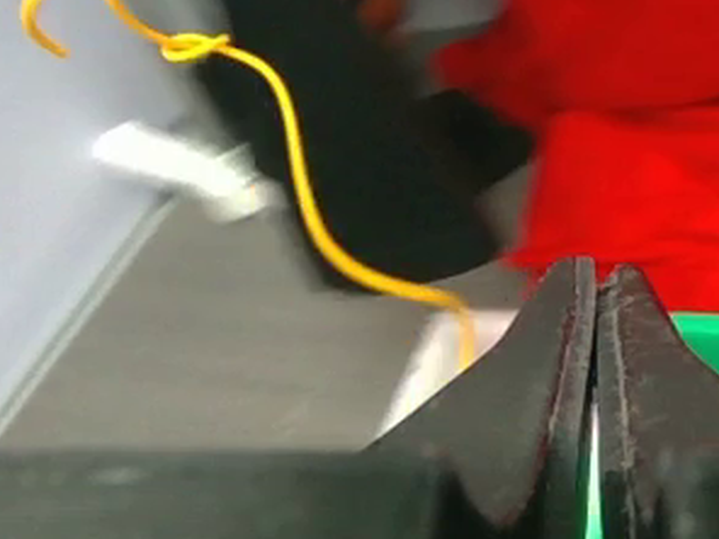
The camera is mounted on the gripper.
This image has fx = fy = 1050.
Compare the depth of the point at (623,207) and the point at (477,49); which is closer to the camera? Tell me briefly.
The point at (623,207) is in front.
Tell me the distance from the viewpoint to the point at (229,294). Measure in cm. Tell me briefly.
Estimated at 78.9cm.
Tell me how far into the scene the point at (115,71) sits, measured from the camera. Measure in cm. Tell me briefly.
That's 97.6cm.
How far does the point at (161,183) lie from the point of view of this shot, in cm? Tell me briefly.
Maybe 95.5cm.
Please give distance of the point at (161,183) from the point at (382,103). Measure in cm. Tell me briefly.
It comes to 52.8cm.
